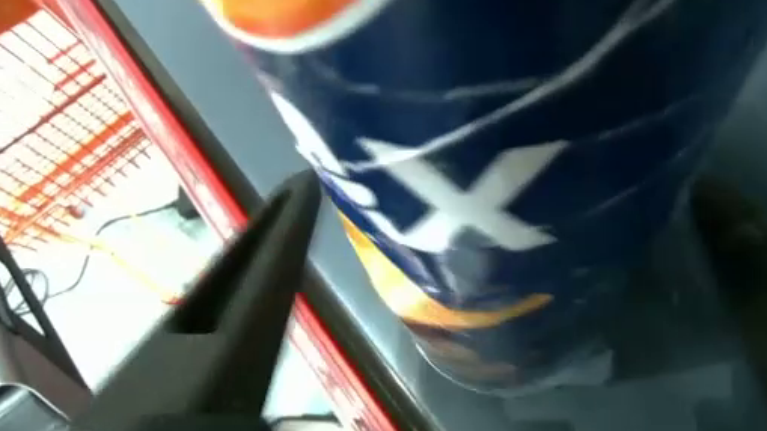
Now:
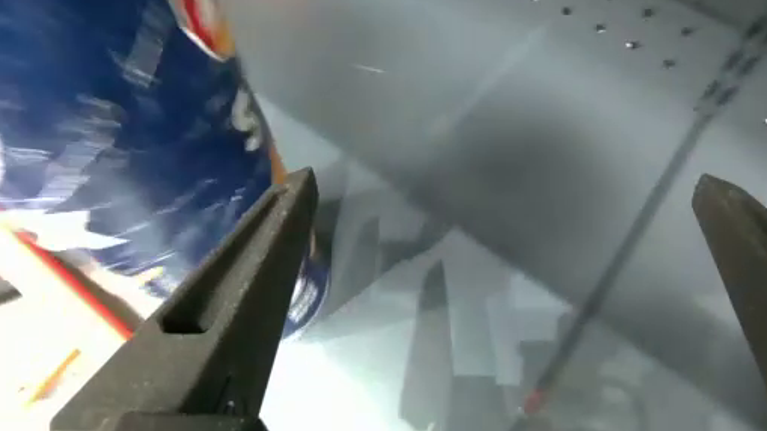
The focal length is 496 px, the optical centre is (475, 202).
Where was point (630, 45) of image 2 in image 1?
out of view
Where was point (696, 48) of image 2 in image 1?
out of view
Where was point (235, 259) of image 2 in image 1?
on the gripper
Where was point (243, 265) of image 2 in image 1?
on the gripper
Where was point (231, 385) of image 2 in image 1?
on the gripper
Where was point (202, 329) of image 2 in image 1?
on the gripper
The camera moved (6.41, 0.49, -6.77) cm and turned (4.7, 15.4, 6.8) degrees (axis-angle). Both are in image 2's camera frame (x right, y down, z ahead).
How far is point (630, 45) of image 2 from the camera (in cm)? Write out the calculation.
Same point in image 1: out of view, so can't triangulate
Depth by eye: about 32.2 cm
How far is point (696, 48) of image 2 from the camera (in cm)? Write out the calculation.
Same point in image 1: out of view, so can't triangulate
Depth by eye: about 30.2 cm
